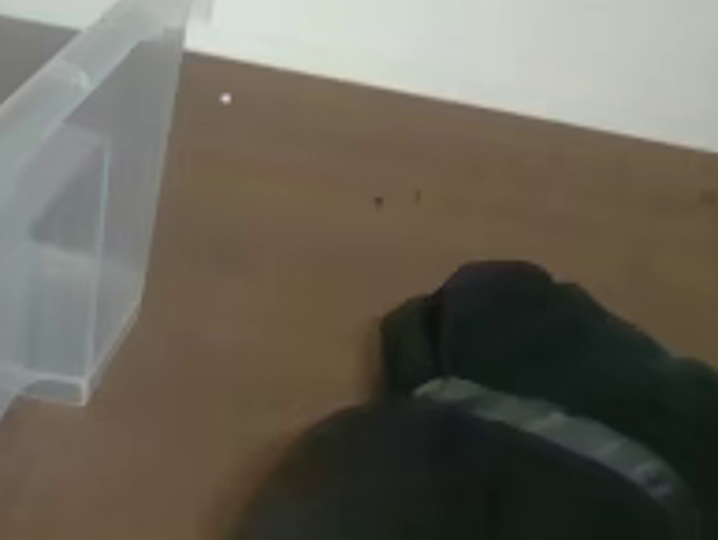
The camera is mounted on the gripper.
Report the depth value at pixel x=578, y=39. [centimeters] 61.0 centimeters
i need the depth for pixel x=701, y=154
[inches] 24.6 inches
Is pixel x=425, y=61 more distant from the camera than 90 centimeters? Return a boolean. false
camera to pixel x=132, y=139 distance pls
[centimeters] 33.7 centimeters
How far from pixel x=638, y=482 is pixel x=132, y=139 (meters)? 0.165 meters
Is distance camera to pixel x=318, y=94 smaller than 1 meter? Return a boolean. true
